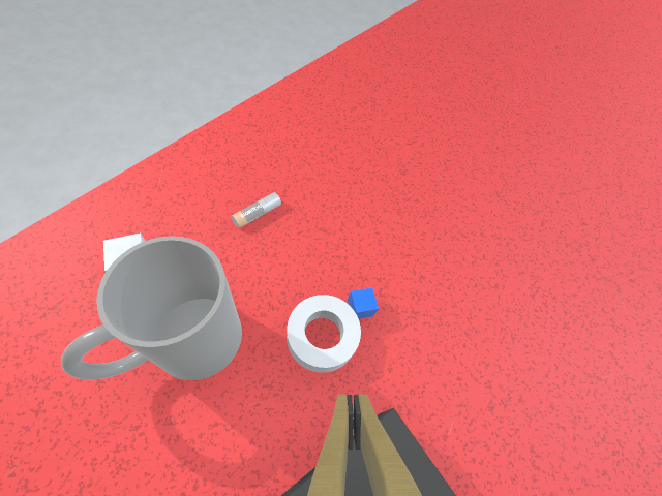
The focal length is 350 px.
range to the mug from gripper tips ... 18.8 cm
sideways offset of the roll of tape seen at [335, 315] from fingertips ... Left: 0.6 cm
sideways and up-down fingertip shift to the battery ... Left: 8.3 cm, then up: 9.6 cm
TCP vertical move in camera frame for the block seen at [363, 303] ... Up
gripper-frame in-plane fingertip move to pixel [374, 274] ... Right: 3.2 cm, then up: 3.5 cm
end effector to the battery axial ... 19.2 cm
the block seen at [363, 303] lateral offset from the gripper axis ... Right: 1.8 cm
